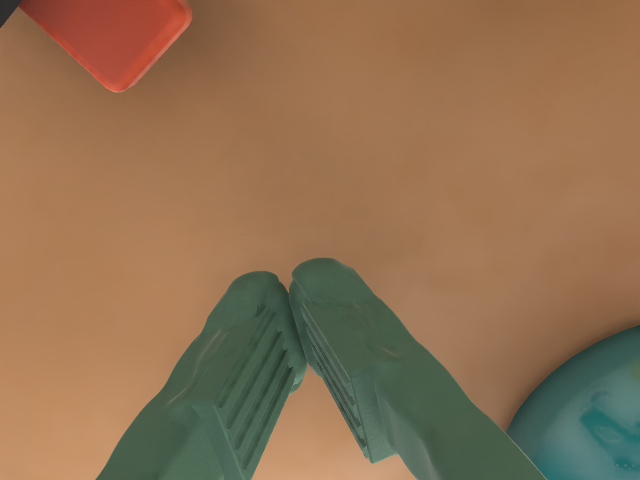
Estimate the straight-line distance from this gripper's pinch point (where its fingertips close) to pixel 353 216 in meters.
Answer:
0.040

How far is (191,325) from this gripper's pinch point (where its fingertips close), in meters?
0.056

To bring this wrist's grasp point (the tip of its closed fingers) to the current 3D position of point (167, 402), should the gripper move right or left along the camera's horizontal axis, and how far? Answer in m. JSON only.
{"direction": "left", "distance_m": 0.022}

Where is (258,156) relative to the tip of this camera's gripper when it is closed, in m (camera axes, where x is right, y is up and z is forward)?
(-0.012, 0.041, 0.019)

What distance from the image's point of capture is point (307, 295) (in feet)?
0.384

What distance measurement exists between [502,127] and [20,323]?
15.8 cm

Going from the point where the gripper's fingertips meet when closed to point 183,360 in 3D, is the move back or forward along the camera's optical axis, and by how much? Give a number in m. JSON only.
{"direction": "back", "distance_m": 0.025}

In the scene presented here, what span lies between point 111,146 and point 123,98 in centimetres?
1.4

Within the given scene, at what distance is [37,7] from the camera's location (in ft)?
0.352

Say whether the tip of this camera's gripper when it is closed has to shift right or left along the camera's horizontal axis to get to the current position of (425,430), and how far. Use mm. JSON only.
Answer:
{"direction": "right", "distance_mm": 21}

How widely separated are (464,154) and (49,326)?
138 mm

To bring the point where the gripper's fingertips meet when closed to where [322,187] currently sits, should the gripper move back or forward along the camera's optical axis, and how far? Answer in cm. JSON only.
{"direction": "forward", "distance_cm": 2.3}

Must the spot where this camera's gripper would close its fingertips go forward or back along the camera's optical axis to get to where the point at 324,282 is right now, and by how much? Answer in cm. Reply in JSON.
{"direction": "back", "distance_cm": 1.8}

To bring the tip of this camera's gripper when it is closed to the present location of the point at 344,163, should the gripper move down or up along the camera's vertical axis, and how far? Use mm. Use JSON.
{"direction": "up", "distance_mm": 40}

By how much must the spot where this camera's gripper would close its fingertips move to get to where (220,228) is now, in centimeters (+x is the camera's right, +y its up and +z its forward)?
(-2.4, 2.1, 2.8)

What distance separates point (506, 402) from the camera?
0.632 feet

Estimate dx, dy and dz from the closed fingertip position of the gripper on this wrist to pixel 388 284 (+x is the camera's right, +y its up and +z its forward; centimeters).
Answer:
(2.7, 0.4, 3.7)

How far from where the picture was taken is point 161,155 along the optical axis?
0.153 meters

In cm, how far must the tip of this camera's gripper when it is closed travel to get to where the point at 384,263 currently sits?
4.4

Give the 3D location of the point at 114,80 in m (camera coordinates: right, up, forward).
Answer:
(-0.042, 0.033, 0.113)
